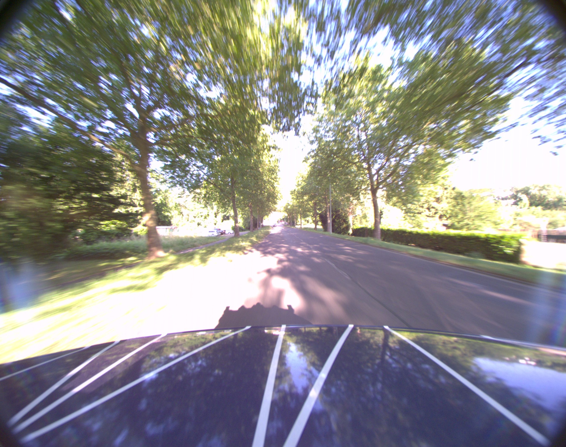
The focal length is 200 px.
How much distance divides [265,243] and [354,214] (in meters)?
23.0

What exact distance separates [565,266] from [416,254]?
7.93 metres

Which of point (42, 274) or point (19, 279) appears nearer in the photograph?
point (19, 279)

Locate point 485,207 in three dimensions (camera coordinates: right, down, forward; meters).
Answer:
(21.73, -2.03, 21.44)

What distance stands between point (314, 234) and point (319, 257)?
2004cm

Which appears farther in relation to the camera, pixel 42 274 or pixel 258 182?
pixel 258 182

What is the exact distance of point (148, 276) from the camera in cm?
631

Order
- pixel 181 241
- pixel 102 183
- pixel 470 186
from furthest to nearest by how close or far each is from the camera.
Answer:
pixel 181 241
pixel 470 186
pixel 102 183

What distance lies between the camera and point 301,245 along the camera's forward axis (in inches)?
587

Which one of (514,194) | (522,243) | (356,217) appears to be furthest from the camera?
(514,194)

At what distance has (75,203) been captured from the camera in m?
12.4

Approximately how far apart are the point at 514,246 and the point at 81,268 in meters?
27.8

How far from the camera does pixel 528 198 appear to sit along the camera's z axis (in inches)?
3063

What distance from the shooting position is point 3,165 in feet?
33.1

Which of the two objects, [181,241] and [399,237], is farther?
[181,241]

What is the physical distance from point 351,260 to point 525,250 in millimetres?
11451

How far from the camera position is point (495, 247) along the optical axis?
1288cm

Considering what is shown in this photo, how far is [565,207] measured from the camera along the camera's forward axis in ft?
223

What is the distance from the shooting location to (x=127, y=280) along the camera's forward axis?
5.72 m

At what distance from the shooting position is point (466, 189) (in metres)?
21.8

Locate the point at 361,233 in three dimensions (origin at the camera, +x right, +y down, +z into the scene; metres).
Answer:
(14.00, 1.43, 35.86)

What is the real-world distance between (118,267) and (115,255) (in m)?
4.21

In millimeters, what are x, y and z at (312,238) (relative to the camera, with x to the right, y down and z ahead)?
(3064, 1381, 21415)
